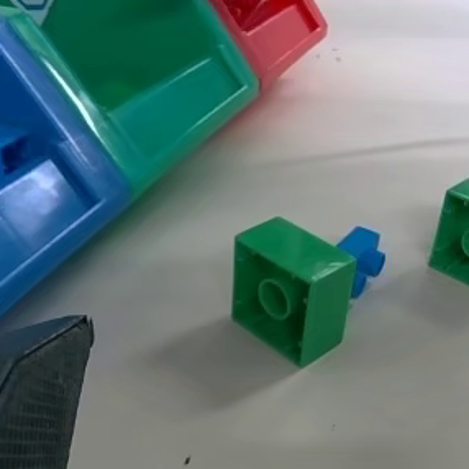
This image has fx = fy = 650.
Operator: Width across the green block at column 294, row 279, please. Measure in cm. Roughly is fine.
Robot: 4 cm.
